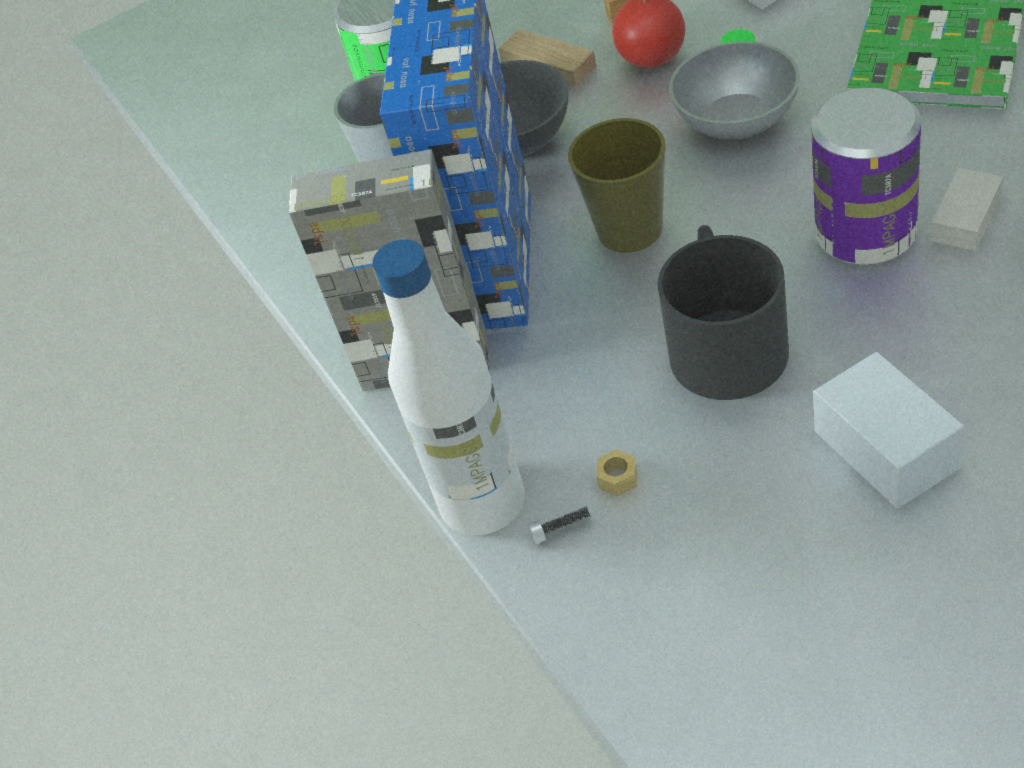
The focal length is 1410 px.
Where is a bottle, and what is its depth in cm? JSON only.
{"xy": [447, 399], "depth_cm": 84.0}
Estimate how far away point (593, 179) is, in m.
1.030
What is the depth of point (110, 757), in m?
1.810
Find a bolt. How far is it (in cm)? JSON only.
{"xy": [556, 524], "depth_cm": 92.4}
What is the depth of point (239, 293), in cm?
234.2
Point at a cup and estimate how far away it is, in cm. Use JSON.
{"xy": [628, 200], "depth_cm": 104.1}
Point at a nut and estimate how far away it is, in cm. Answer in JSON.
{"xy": [615, 463], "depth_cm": 95.2}
